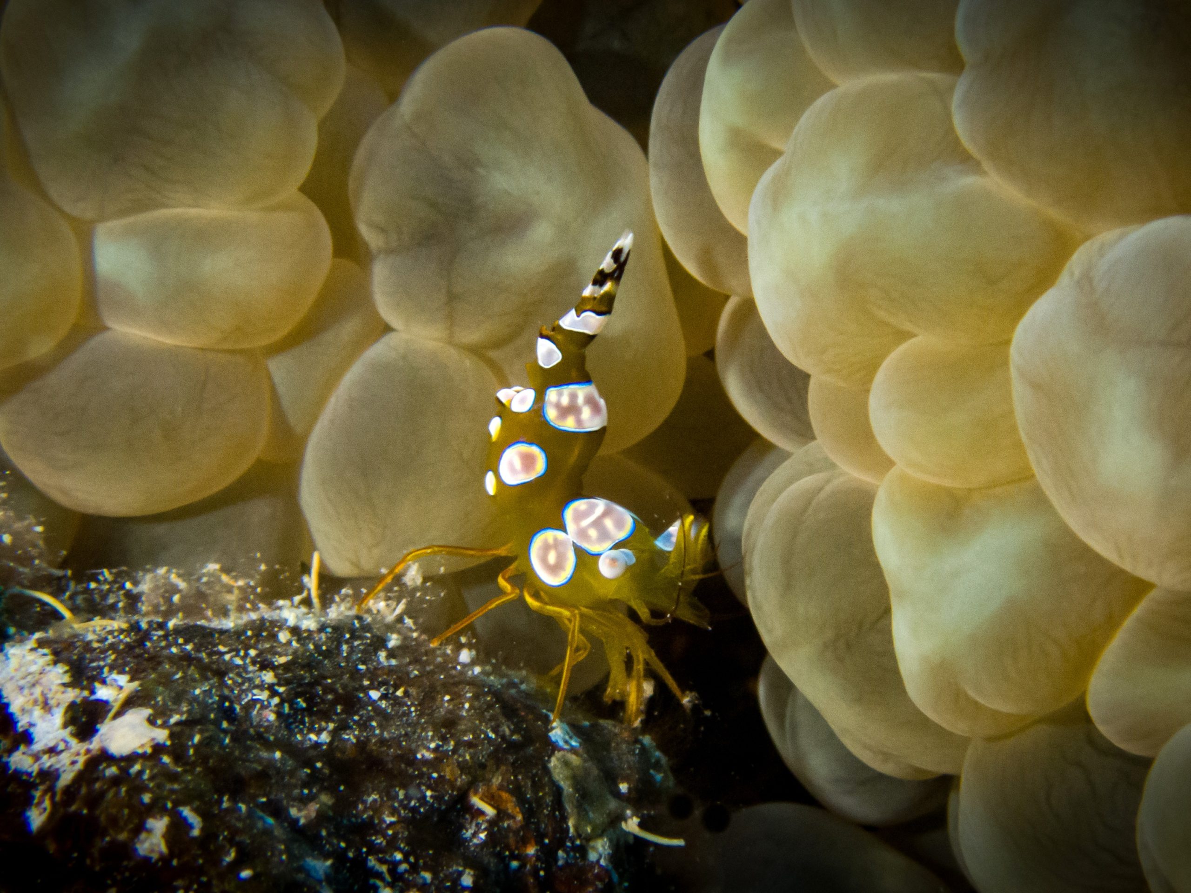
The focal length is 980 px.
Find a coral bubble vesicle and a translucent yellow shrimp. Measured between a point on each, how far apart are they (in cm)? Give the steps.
Coral bubble vesicle: at (515, 217), depth ≈ 3.2 cm
Translucent yellow shrimp: at (573, 522), depth ≈ 3.3 cm
Gap across the image ≈ 1.0 cm
Depth gap = 3.3 - 3.2 = 0.1 cm
Distance = √(gap across the image² + depth gap²) = √(1.0² + 0.1²) = 1.0 cm
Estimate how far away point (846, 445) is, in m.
0.03
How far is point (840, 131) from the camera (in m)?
0.03
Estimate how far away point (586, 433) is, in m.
0.03
